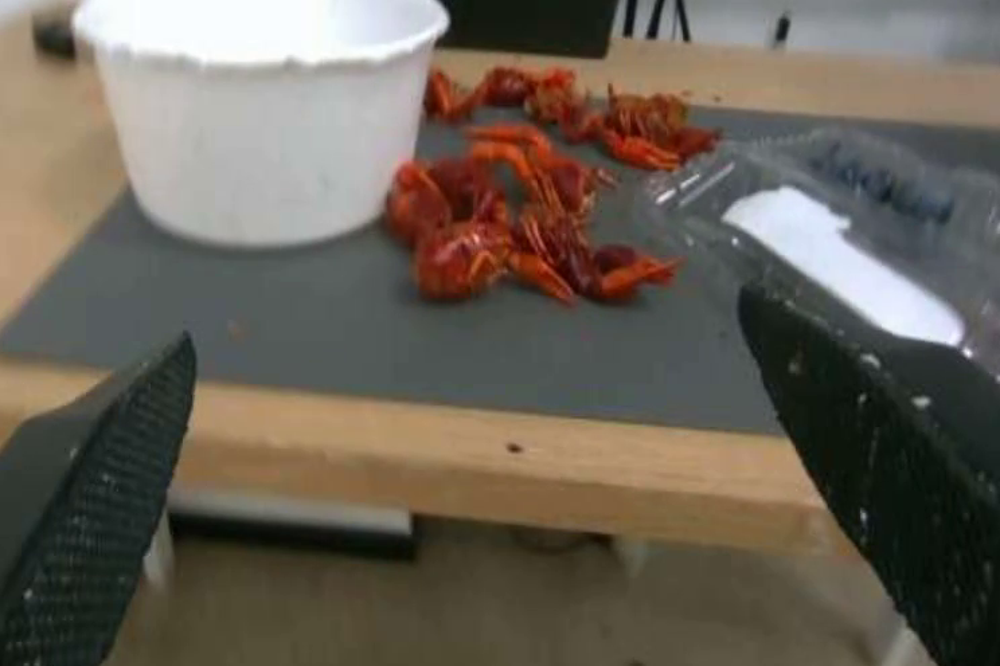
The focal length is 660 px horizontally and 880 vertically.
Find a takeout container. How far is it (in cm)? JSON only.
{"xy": [262, 82], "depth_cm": 33.7}
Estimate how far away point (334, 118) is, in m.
0.359
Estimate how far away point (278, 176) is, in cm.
36.6
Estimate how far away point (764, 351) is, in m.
0.112
